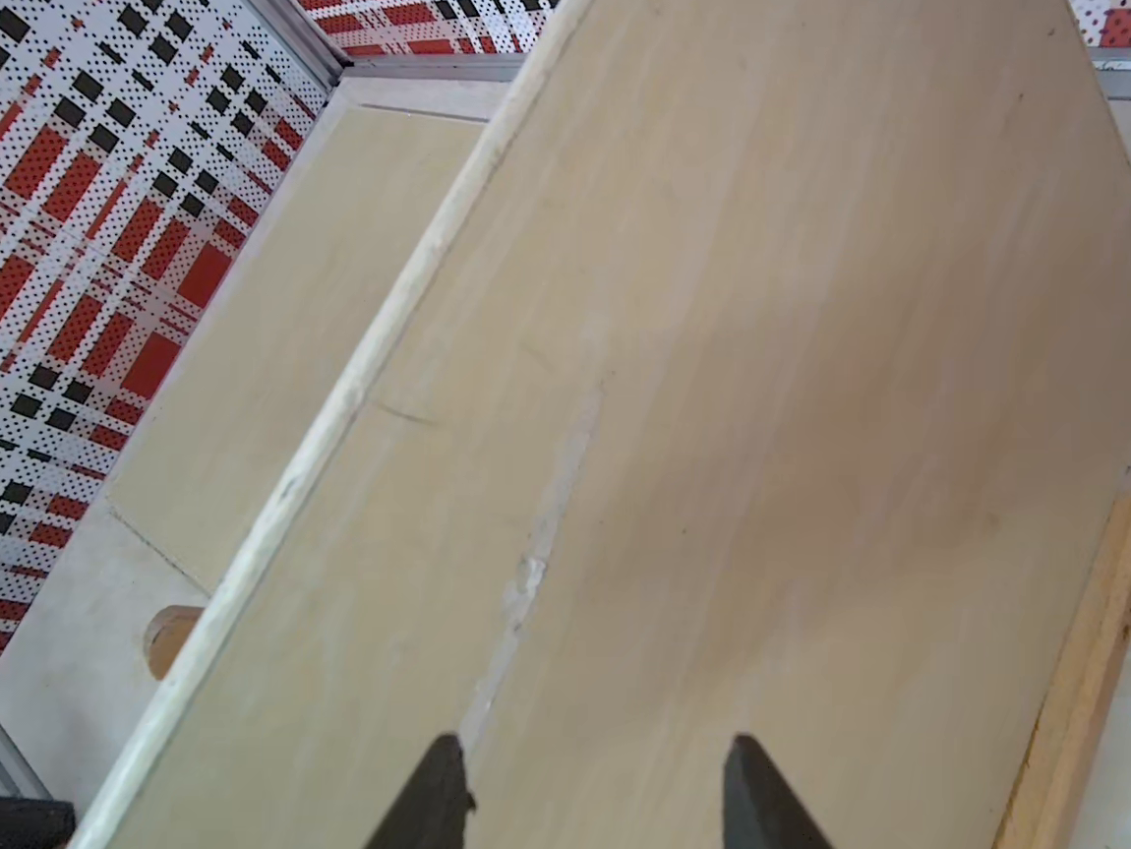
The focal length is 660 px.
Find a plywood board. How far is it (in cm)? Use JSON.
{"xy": [704, 473], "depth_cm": 15.5}
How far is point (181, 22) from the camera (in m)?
0.707
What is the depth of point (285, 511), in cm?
10.7
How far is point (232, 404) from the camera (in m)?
0.634
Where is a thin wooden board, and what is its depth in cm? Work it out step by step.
Position in the image: (252, 379)
Edge pixels: (154, 545), (406, 114)
Apparent size = sqrt((406 - 154)^2 + (545 - 114)^2) = 499 px
True size ≈ 46.5 cm
Depth = focal length * true size / apparent size = 660 * 46.5 / 499 = 61.5 cm
